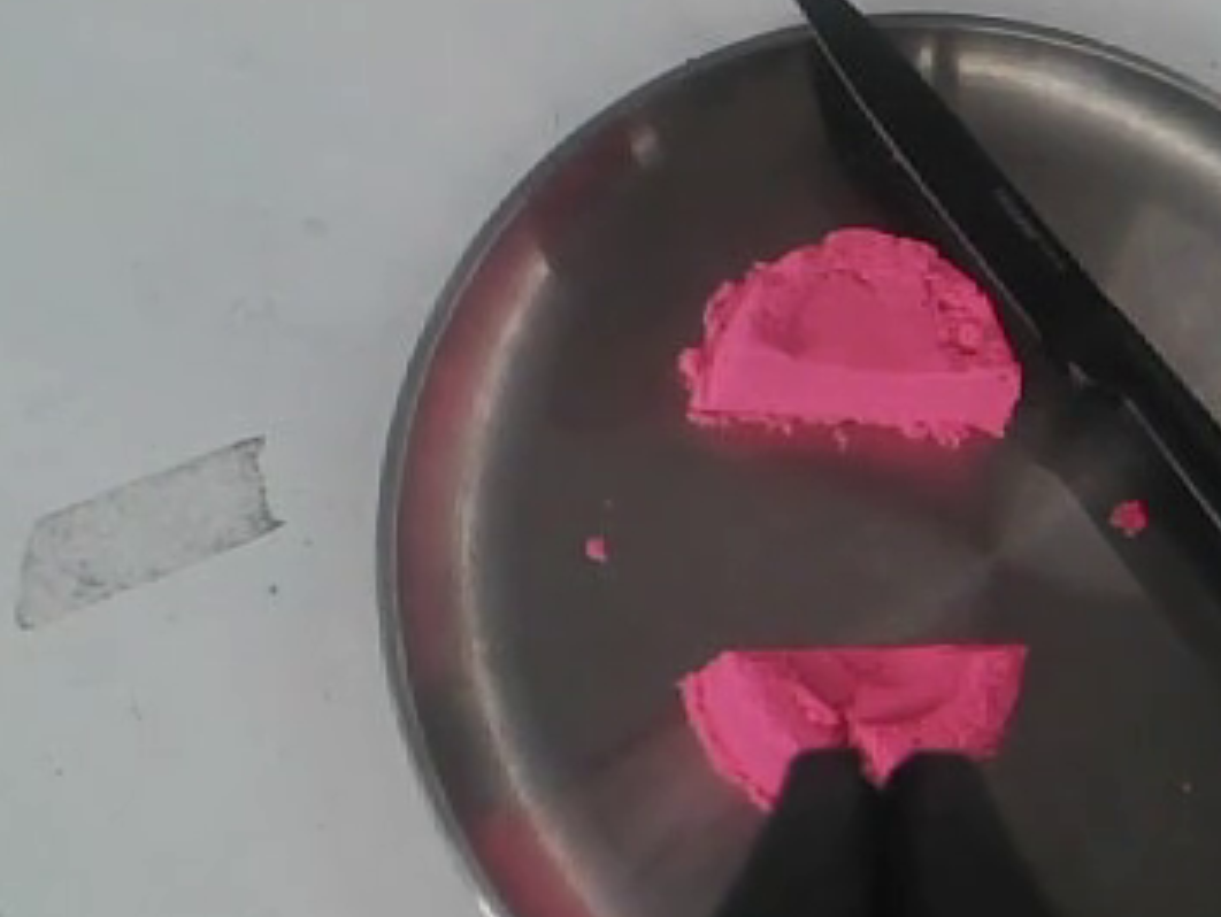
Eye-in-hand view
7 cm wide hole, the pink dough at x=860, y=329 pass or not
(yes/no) Yes
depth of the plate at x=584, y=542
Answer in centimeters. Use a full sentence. The z-distance from the camera to the plate at x=584, y=542 is 35 cm.
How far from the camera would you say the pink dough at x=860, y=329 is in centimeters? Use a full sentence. The depth of the pink dough at x=860, y=329 is 36 cm.
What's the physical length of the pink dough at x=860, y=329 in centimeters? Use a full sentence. The overall length of the pink dough at x=860, y=329 works out to 7 cm.
